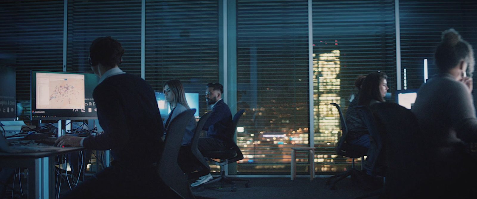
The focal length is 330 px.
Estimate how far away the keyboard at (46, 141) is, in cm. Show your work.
Endpoints: (34, 141), (55, 141)
Actual span ≈ 13.8 cm
Apparent span = 55 − 34 = 21 px
Distance = focal length × actual span ÷ apparent span = 330 × 13.8 ÷ 21 = 216.9 cm
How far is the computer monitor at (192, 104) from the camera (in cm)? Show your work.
Endpoints: (195, 92), (196, 118)
Actual span ≈ 37.1 cm
Apparent span = √((196 − 195)² + (118 − 92)²) = 26 px
Distance = focal length × actual span ÷ apparent span = 330 × 37.1 ÷ 26 = 470.9 cm
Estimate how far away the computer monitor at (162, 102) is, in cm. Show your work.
Endpoints: (155, 90), (163, 117)
Actual span ≈ 38.3 cm
Apparent span = √((163 − 155)² + (117 − 90)²) = 28 px
Distance = focal length × actual span ÷ apparent span = 330 × 38.3 ÷ 28 = 451.4 cm
